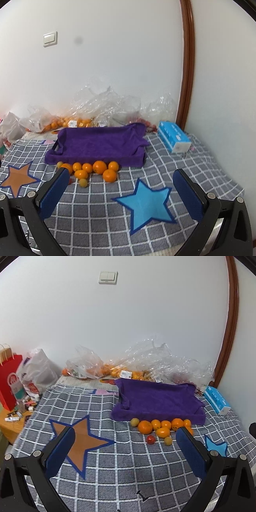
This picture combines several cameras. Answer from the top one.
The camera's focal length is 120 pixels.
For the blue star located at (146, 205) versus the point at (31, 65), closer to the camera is the blue star located at (146, 205).
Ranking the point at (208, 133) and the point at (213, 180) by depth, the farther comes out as the point at (208, 133).
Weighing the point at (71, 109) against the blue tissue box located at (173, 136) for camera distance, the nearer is the blue tissue box located at (173, 136).
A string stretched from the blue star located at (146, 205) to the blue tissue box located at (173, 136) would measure 27.5 cm.
